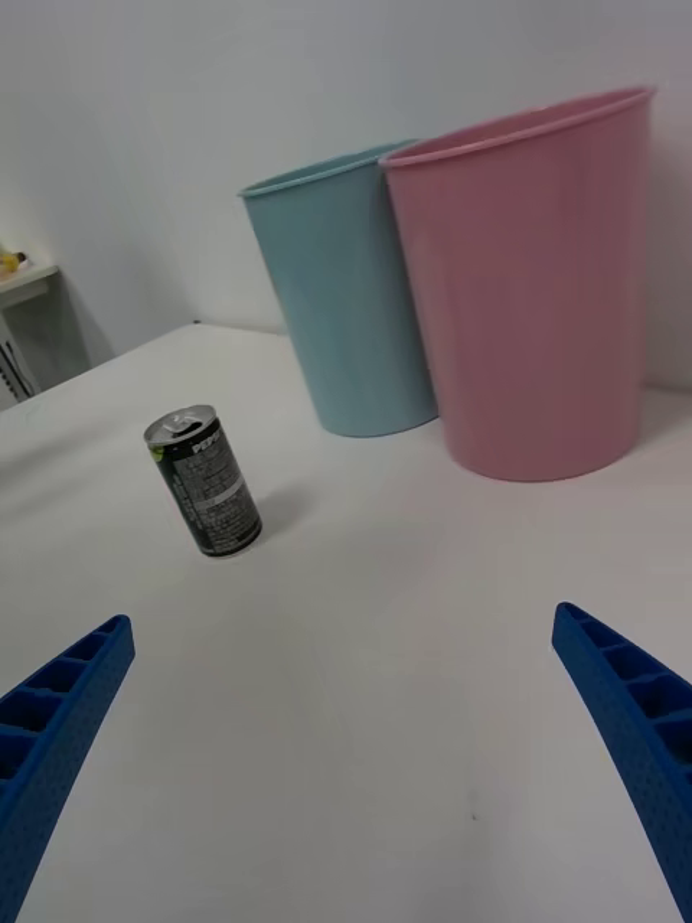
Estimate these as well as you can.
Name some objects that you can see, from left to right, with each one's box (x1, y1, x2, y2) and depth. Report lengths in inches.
- black soda can: [144, 405, 262, 557]; 14.7 in
- light blue trash bin: [239, 143, 437, 437]; 16.7 in
- pink trash bin: [381, 87, 655, 480]; 12.4 in

